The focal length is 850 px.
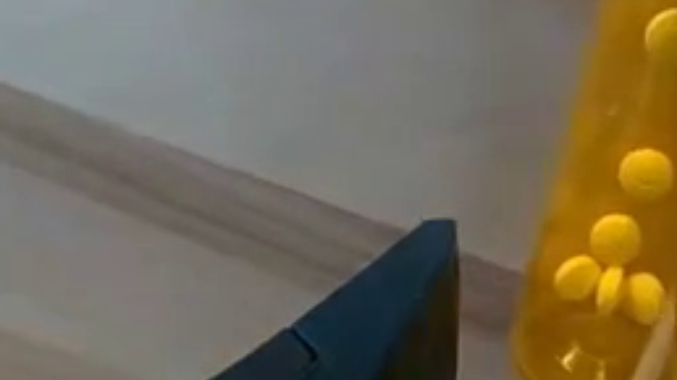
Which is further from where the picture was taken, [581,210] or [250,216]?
[250,216]

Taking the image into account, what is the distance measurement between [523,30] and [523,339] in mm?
35

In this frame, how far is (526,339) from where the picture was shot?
0.314 feet

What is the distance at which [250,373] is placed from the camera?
0.070 m

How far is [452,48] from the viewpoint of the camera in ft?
0.312

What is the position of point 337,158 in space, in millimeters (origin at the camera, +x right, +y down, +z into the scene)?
(0, -4, 107)

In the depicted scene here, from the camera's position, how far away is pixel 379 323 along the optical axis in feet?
0.252

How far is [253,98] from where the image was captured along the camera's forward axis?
106 mm

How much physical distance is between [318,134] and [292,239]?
17mm

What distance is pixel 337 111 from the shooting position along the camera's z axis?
104mm

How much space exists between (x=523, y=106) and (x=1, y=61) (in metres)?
0.063

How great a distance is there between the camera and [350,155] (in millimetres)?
107

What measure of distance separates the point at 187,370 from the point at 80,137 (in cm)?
4.0

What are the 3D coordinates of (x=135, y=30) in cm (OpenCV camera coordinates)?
(-2.3, -1.9, 10.5)

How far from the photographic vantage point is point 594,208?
0.084 metres

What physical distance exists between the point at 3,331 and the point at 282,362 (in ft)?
0.265

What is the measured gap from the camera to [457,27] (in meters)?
0.093

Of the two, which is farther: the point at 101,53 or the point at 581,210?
the point at 101,53

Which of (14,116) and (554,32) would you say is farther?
(14,116)

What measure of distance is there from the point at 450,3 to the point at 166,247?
0.176 feet

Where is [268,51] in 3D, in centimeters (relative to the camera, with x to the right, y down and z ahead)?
(-0.8, -1.6, 10.2)
